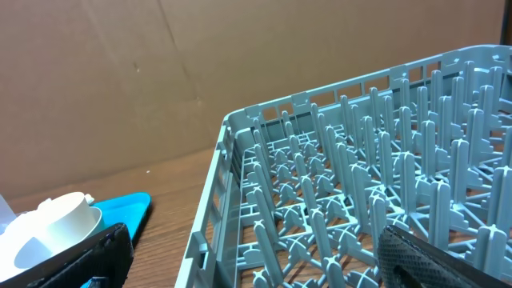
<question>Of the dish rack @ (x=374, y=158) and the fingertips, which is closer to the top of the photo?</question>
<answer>The dish rack @ (x=374, y=158)</answer>
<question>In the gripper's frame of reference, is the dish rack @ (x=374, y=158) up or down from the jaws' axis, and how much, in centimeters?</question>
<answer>Down by 11 centimeters</answer>
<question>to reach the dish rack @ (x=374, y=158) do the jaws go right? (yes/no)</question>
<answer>Yes</answer>
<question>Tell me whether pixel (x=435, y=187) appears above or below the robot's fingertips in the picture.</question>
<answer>Above</answer>
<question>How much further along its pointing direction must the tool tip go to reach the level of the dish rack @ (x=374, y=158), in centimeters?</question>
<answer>Approximately 27 centimeters</answer>
